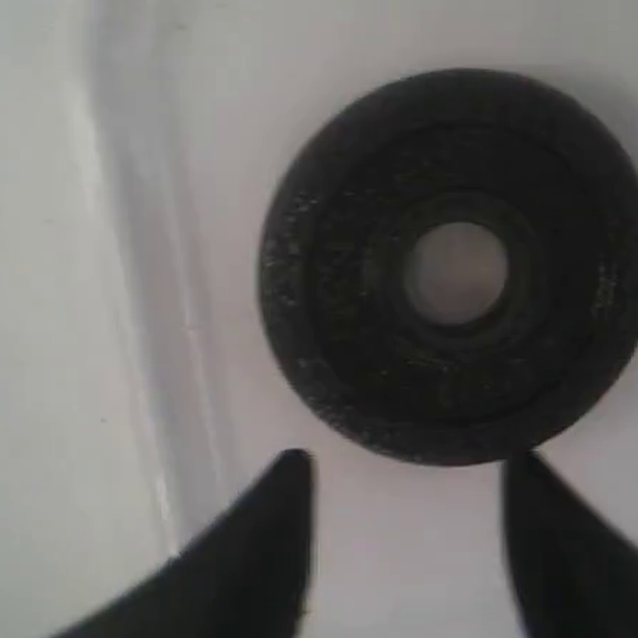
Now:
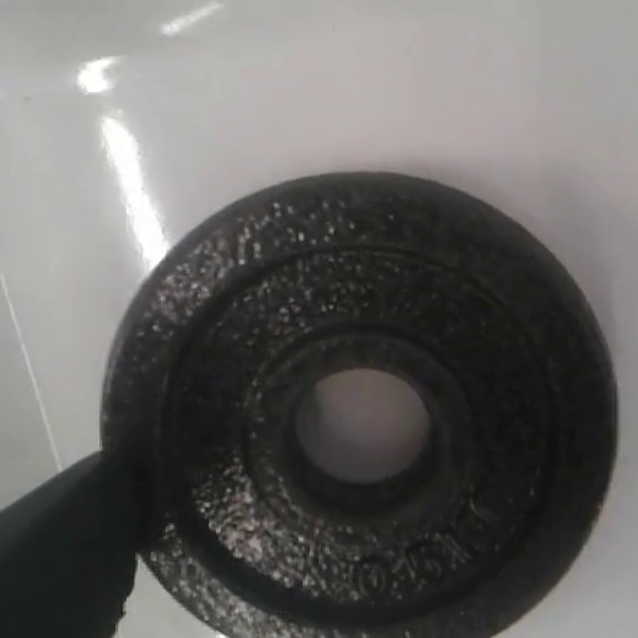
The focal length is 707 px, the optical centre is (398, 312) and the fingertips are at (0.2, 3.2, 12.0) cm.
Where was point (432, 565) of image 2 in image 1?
[504, 383]
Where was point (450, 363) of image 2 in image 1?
[530, 220]
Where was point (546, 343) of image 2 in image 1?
[607, 203]
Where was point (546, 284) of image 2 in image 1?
[611, 156]
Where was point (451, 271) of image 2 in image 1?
[539, 145]
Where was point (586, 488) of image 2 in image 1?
[630, 325]
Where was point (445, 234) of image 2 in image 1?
[536, 117]
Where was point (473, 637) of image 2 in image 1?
[538, 435]
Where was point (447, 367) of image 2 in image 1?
[529, 223]
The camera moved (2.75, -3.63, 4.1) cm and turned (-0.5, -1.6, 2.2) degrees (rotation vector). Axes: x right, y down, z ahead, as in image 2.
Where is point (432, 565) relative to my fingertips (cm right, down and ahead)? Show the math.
Match in image 1: (504, 383)
Lens distortion: small
Corrected for the turn = (504, 383) rotated by (0.5, 1.6, -2.2) degrees = (527, 373)
Shift in y = 373 - 565 = -192 px
Pixels from centre = 373 - 312 = 61 px
Depth = (focal length * move down - pixels from centre * move ahead) / shift = (707 * (-3.63) - 61 * 4.1) / (-192) = (-2566.41 - 250.1) / (-192) = -2816.51 / (-192) = 14.7 cm
Right of the camera = (x - centre x) * depth / focal length = (432 - 398) * 14.7 / 707 = 0.7 cm
Down from the camera = (y - centre y) * depth / focal length = (565 - 312) * 14.7 / 707 = 5.3 cm
From the fingertips = (right, down, depth) - fingertips = (0.7, 5.3, 14.7) - (0.2, 3.2, 12.0) = (0.5, 2.1, 2.7) cm
If I closed now, would that point be between the fingertips? no
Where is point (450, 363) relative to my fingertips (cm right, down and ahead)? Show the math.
Match in image 1: (530, 220)
Lens distortion: small
Corrected for the turn = (530, 220) rotated by (0.5, 1.6, -2.2) degrees = (547, 208)
Shift in y = 208 - 363 = -155 px
Pixels from centre = 208 - 312 = -104 px
Depth = (focal length * move down - pixels from centre * move ahead) / shift = (707 * (-3.63) - (-104) * 4.1) / (-155) = (-2566.41 - (-426.4)) / (-155) = -2140.01 / (-155) = 13.8 cm
Right of the camera = (x - centre x) * depth / focal length = (450 - 398) * 13.8 / 707 = 1.0 cm
Down from the camera = (y - centre y) * depth / focal length = (363 - 312) * 13.8 / 707 = 1.0 cm
From the fingertips = (right, down, depth) - fingertips = (1.0, 1.0, 13.8) - (0.2, 3.2, 12.0) = (0.8, -2.2, 1.8) cm
If I closed now, would that point be between the fingertips? no
